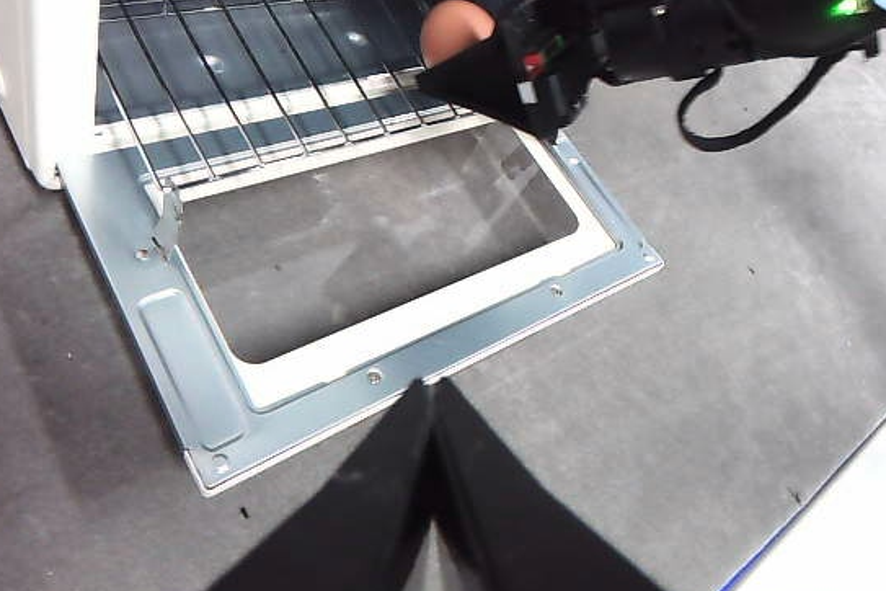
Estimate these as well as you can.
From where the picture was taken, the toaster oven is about 44.6 cm away.
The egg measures 4.1 cm across.
